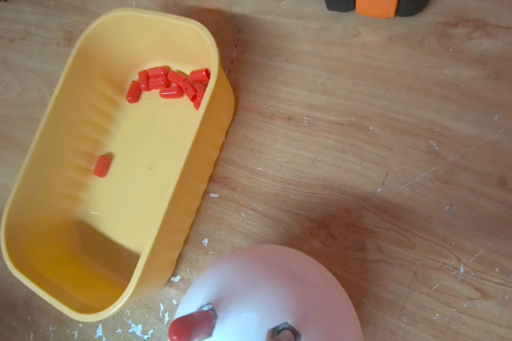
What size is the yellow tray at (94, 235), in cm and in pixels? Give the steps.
Physical size ≈ 24.6 cm
Edge pixels: (60, 309), (179, 16)
Size in the image = √((179 - 60)² + (309 - 16)²) = 316 px
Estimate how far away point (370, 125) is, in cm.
24.1
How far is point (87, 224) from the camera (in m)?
0.307
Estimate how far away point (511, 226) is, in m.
0.201
